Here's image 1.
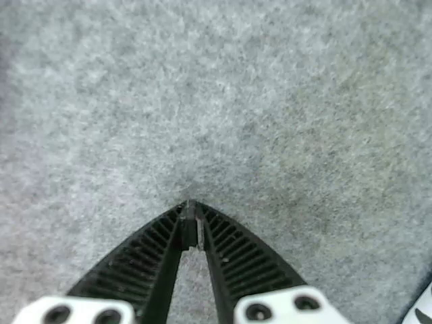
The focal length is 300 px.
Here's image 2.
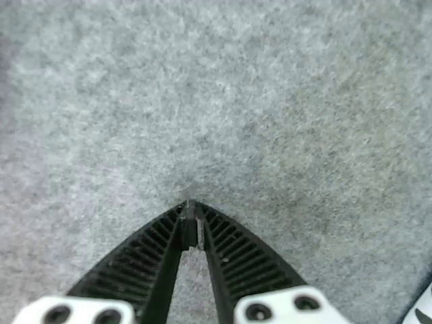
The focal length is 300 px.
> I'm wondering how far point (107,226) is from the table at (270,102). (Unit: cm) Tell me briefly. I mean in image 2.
Approximately 9.9 centimeters.
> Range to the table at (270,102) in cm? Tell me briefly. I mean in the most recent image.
Approximately 14.2 centimeters.
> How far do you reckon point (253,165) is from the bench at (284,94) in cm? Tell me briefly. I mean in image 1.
Best guess: 3.7 centimeters.
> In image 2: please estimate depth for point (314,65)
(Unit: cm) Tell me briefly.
About 14.0 centimeters from the camera.
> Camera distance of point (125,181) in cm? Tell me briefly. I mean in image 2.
Close to 14.5 centimeters.
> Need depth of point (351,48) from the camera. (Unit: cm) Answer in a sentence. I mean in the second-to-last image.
I'd say 14.1 centimeters.
